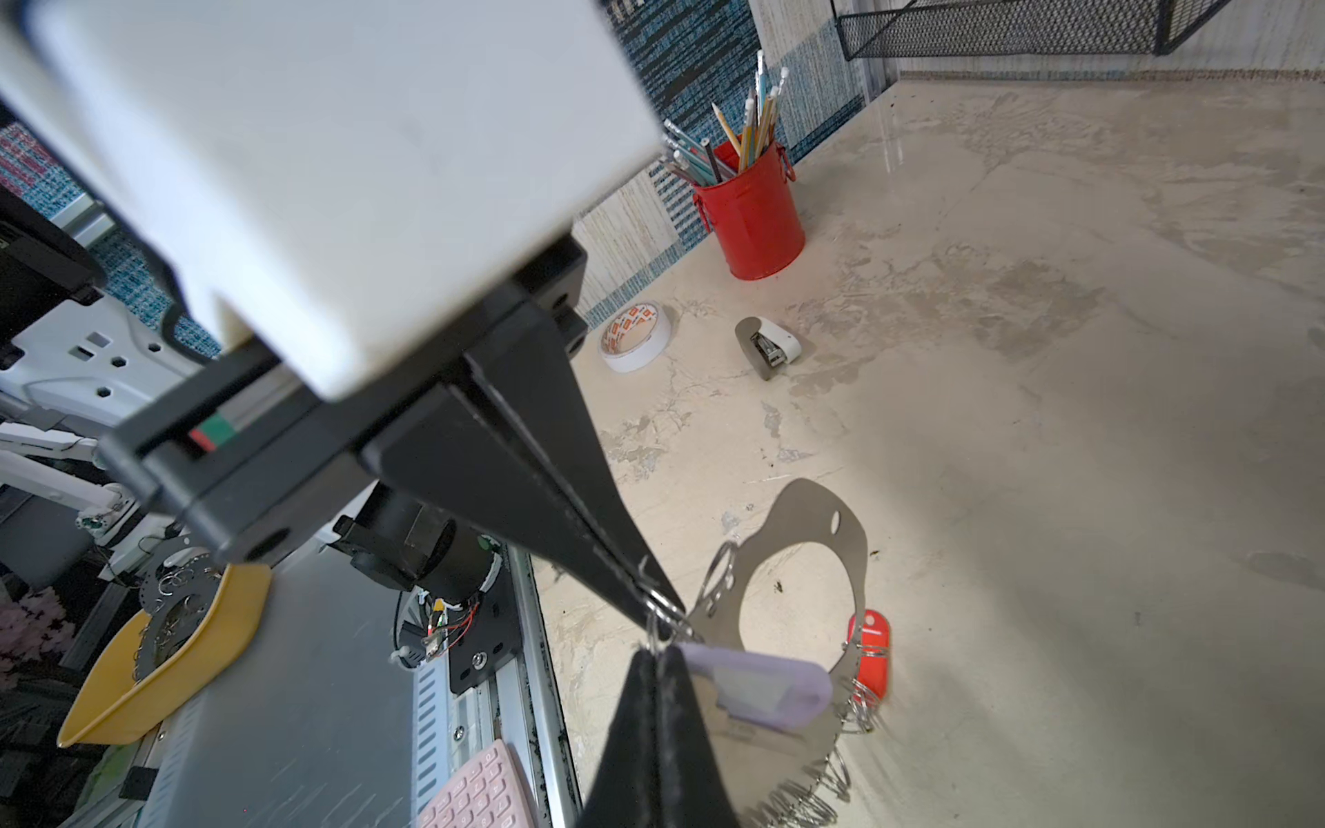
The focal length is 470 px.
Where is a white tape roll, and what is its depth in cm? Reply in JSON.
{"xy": [637, 334], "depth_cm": 55.0}
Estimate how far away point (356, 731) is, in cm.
43.5
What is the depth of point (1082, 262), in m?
0.349
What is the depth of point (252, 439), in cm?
8.5
